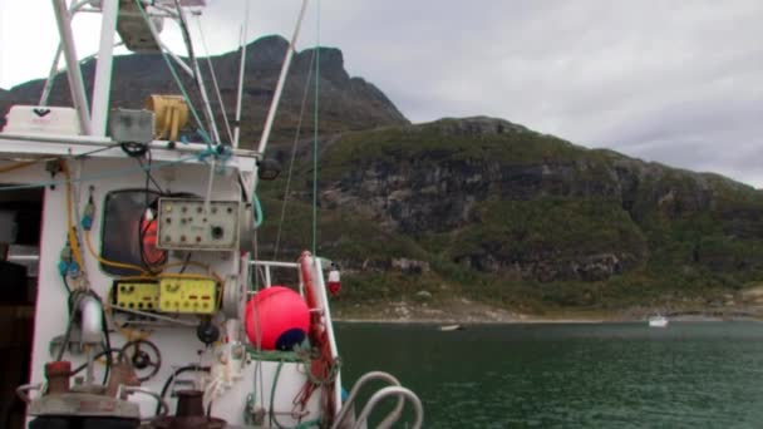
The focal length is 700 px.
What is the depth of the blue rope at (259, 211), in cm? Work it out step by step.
Edge pixels: (256, 194), (257, 228)
Actual size: about 37.9 cm
Apparent size = sqrt((257 - 256)^2 + (228 - 194)^2) = 34 px
Depth = focal length * actual size / apparent size = 700 * 37.9 / 34 = 780.3 cm
